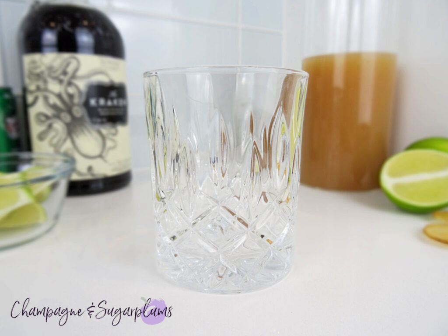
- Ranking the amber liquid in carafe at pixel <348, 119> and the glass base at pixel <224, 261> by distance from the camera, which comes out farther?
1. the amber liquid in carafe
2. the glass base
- 1
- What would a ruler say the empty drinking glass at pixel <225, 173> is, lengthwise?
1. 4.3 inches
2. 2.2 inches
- 1
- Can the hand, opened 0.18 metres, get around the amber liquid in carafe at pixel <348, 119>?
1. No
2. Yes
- 2
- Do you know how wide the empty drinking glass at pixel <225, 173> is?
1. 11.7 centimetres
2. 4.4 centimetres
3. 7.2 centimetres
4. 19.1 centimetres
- 3
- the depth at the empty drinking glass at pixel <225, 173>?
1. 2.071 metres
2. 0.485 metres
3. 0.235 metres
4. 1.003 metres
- 3
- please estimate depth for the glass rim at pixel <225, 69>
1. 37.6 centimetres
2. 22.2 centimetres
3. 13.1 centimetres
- 2
